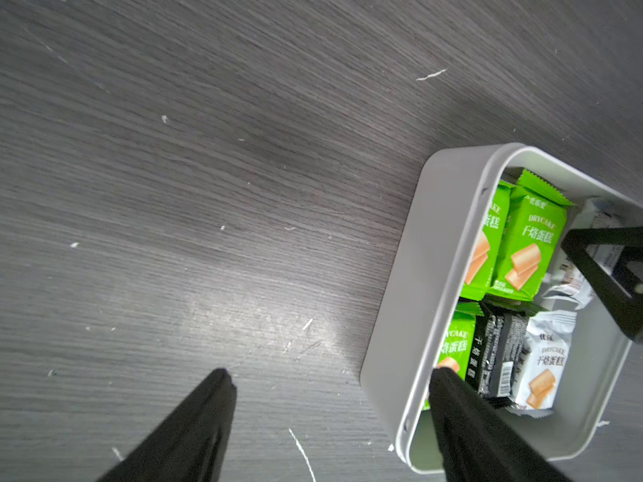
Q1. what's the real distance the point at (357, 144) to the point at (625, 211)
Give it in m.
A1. approx. 0.188 metres

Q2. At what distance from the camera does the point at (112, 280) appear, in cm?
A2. approx. 14.2 centimetres

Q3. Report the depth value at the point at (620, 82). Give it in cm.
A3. approx. 22.6 centimetres

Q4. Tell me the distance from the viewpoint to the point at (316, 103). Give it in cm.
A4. approx. 15.4 centimetres

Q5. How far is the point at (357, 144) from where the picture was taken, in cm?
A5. approx. 16.7 centimetres

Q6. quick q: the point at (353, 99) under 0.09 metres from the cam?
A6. no

